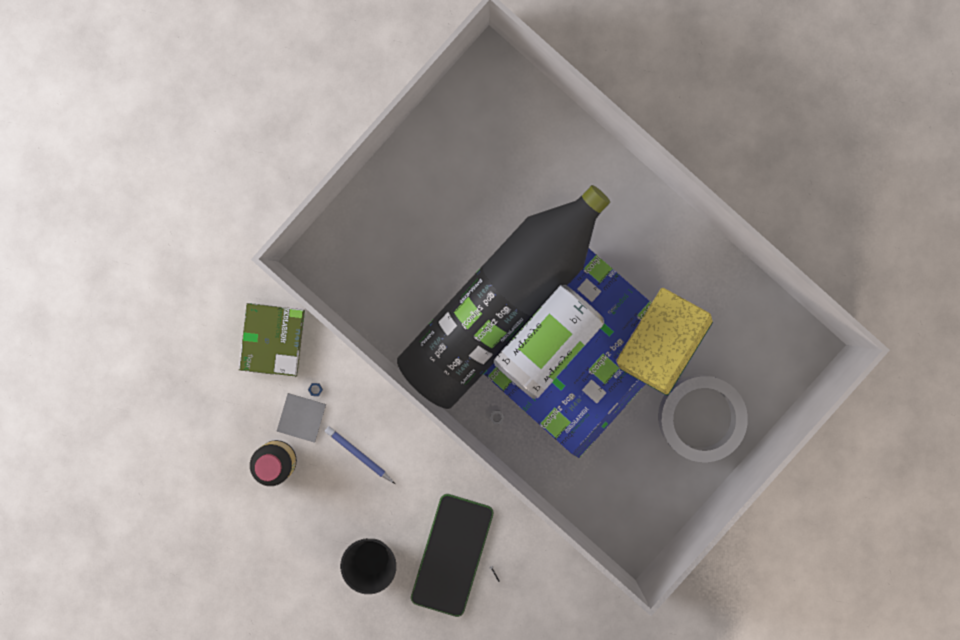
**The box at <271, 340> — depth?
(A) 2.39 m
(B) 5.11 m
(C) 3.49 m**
A

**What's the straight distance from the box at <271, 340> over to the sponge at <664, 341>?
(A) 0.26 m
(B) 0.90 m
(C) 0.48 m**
C

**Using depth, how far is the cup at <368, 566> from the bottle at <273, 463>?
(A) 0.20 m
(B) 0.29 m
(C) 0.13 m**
A

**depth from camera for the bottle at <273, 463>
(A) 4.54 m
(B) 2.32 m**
B

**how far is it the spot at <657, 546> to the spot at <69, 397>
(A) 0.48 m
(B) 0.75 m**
B

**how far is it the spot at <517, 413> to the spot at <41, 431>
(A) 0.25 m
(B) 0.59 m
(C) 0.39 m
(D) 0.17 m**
B

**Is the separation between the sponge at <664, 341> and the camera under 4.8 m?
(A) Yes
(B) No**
A

